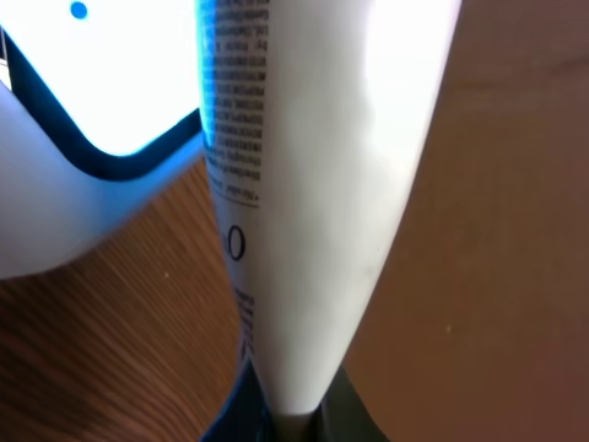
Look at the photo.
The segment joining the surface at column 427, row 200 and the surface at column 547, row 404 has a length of 234 millimetres.
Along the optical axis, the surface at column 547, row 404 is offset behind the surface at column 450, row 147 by 118 millimetres.
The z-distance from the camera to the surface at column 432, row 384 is 368 millimetres.
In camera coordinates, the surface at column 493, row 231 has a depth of 246 millimetres.
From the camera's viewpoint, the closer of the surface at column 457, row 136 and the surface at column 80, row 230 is the surface at column 80, row 230.
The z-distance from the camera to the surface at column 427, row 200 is 247 millimetres.
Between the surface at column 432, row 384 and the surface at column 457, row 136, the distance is 253 millimetres.
